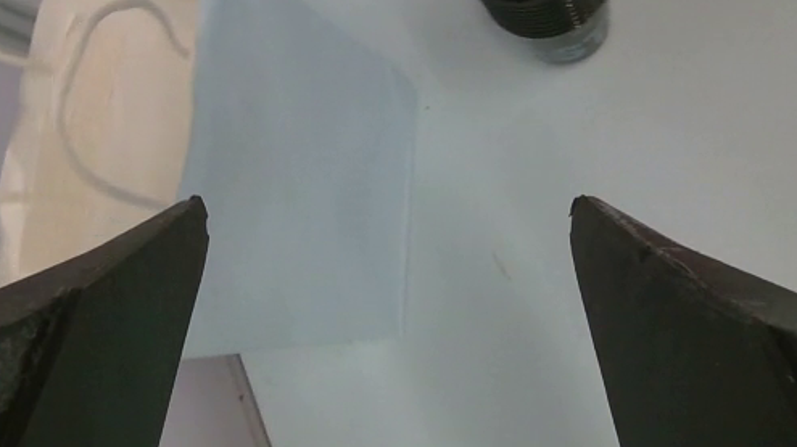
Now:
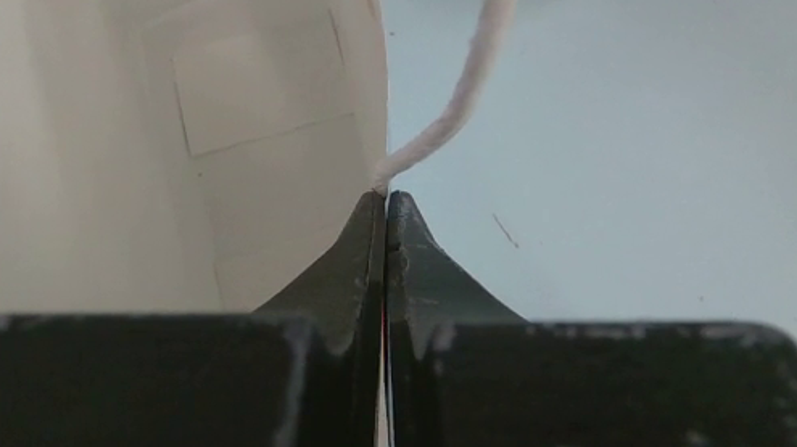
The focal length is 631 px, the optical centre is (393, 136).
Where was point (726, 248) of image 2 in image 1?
hidden
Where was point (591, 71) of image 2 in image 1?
[580, 133]
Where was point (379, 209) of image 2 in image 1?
on the gripper
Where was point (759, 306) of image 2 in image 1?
hidden
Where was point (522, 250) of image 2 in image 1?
[511, 279]
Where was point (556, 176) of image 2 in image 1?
[543, 220]
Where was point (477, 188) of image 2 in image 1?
[480, 227]
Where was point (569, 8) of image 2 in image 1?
[565, 81]
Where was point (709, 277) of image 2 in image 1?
hidden
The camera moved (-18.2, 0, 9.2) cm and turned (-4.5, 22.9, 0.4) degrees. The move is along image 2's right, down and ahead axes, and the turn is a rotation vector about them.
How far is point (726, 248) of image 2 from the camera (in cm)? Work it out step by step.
In image 1: hidden, so can't triangulate
Estimated depth ~ 38.0 cm
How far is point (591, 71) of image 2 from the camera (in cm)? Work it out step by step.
In image 1: (580, 133)
Lens distortion: small
Corrected for the turn = (580, 133) rotated by (4.5, -22.9, -0.4) degrees = (322, 83)
Shift in x = 322 - 591 = -269 px
Pixels from centre = 322 - 393 = -71 px
Depth = (focal length * move right - pixels from centre * move ahead) / shift = (631 * (-18.2) - (-71) * 9.2) / (-269) = (-11484.2 - (-653.2)) / (-269) = -10831 / (-269) = 40.3 cm
